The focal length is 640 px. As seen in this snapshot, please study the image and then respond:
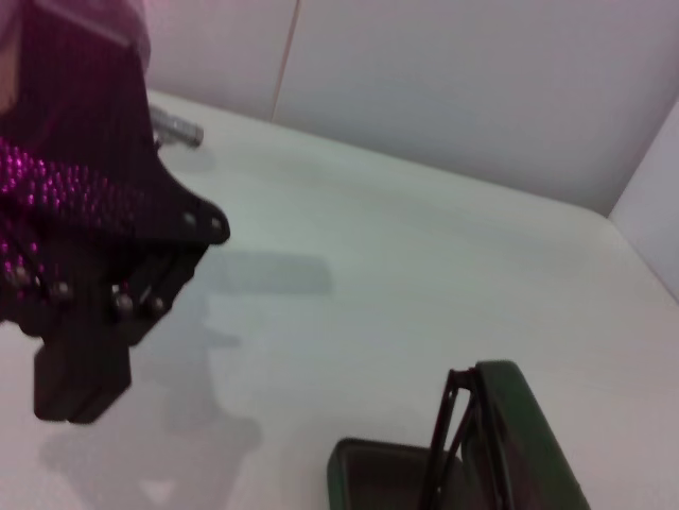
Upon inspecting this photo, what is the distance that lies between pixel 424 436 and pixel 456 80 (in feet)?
1.481

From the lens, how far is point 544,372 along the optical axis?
46.7cm

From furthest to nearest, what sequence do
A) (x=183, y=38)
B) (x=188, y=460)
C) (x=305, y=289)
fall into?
1. (x=183, y=38)
2. (x=305, y=289)
3. (x=188, y=460)

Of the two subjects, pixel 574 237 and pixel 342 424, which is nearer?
pixel 342 424

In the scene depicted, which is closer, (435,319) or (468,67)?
(435,319)

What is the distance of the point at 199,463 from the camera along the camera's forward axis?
310mm

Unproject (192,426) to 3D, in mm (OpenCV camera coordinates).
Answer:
(-78, 86, 326)

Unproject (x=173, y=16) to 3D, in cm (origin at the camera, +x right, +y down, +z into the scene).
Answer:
(-16.8, -23.4, 63.1)

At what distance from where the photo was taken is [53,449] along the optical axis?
29.0 centimetres

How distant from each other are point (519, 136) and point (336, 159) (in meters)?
0.239

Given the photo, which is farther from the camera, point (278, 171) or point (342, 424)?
point (278, 171)

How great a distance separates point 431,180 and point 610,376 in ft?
0.954

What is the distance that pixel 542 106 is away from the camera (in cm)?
74.0

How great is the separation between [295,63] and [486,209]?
254mm

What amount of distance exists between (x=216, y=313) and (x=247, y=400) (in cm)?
7.1

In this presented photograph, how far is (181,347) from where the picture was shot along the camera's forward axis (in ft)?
1.205

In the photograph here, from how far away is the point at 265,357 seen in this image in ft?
1.260

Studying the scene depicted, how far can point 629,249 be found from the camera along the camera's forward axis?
74.5 centimetres

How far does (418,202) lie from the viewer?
0.642 meters

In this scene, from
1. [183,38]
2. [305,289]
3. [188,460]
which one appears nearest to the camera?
[188,460]

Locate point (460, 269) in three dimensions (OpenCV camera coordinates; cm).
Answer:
(9.9, 1.1, 55.5)

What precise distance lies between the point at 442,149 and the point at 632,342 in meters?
0.316

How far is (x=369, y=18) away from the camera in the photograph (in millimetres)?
656
